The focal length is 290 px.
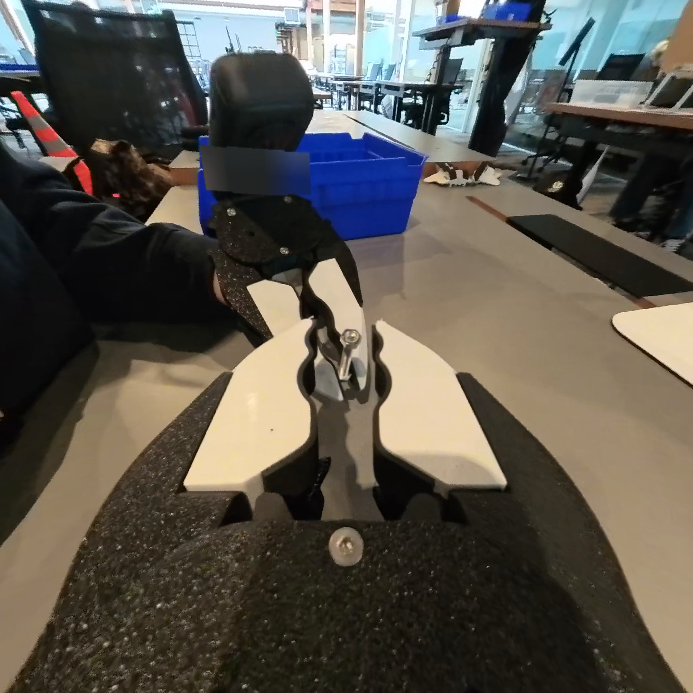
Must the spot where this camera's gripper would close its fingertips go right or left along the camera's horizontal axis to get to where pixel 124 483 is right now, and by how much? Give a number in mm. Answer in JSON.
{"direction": "left", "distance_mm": 47}

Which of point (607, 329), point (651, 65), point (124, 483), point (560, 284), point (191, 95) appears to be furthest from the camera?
point (651, 65)

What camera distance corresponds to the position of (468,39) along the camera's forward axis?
245.2 centimetres

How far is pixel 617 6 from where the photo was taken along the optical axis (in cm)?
321.2

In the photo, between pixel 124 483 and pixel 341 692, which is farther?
pixel 124 483

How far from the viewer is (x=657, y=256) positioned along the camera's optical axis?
41.7 centimetres

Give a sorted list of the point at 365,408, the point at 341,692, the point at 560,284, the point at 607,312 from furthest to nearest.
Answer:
the point at 560,284 > the point at 607,312 > the point at 365,408 > the point at 341,692

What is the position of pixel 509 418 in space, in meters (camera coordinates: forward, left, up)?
(0.077, -0.043, -0.019)

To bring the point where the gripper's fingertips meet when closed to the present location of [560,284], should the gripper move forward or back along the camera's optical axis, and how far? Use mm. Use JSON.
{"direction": "forward", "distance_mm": 210}

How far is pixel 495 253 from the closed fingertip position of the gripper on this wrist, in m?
0.359

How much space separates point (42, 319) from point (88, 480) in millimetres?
125

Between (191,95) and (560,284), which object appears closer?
(560,284)

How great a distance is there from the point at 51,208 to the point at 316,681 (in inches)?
14.13

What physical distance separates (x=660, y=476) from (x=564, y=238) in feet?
1.296

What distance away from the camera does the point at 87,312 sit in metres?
0.270

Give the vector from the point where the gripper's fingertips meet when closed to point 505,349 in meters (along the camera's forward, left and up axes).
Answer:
(0.123, -0.145, -0.012)

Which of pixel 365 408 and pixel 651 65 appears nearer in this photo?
pixel 365 408

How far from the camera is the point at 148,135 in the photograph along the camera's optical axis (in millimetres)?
1140

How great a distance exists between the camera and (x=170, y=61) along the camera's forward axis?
3.704 feet

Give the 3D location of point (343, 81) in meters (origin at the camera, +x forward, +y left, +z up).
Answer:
(4.803, 0.045, 4.379)

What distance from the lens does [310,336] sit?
4.50 inches

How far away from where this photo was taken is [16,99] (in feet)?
5.629

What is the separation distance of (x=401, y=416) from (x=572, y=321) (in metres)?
0.314

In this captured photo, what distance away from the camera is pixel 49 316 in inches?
8.49

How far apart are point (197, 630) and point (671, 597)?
0.220 m

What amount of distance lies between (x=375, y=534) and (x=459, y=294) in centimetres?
32.0

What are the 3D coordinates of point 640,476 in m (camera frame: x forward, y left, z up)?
(0.184, -0.185, -0.082)
